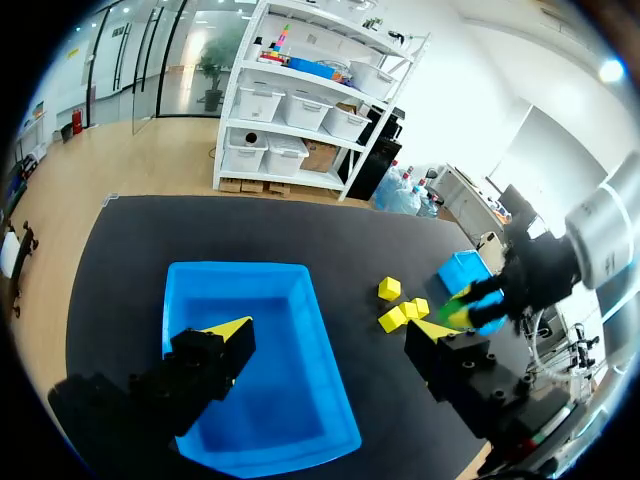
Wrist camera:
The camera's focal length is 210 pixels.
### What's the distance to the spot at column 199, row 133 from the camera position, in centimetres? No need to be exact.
~179 cm.

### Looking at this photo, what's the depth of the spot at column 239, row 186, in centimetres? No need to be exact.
~143 cm.

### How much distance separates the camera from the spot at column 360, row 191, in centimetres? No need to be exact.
~195 cm.

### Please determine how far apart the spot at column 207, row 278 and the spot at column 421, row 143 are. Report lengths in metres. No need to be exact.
~2.66 m.

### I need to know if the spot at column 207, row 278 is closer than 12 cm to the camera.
No.

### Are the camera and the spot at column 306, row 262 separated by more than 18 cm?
Yes.

